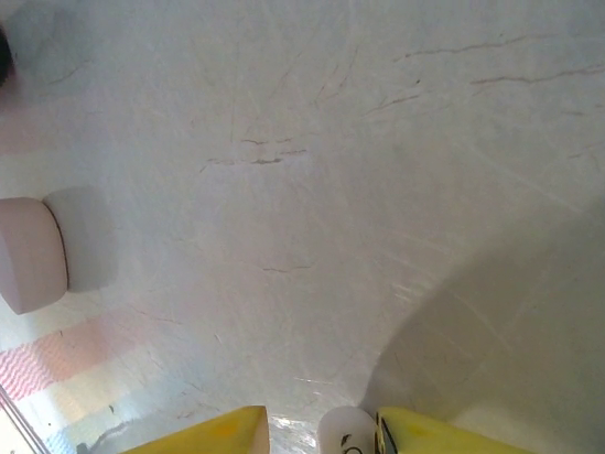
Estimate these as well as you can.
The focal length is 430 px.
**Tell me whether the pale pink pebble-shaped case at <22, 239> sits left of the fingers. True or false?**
true

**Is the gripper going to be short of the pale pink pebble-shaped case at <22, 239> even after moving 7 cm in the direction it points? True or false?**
true

